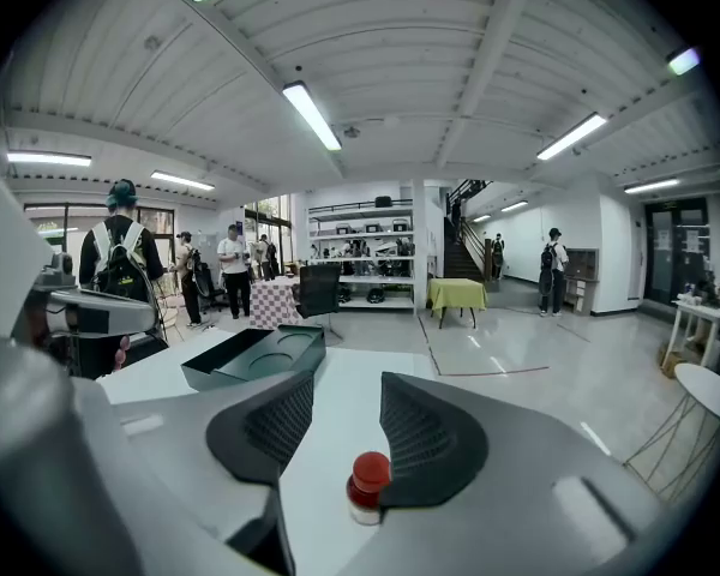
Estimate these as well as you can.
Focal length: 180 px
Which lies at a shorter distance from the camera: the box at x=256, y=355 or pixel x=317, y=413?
pixel x=317, y=413
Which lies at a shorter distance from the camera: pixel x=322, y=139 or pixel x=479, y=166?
pixel x=322, y=139
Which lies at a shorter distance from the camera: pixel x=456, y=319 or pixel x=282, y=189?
pixel x=456, y=319
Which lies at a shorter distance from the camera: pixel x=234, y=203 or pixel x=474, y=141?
pixel x=474, y=141
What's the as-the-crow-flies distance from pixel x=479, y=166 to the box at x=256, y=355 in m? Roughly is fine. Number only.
4.5
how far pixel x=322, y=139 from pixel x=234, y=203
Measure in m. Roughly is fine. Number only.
3.7
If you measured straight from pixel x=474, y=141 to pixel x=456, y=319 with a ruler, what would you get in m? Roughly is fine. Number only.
2.9
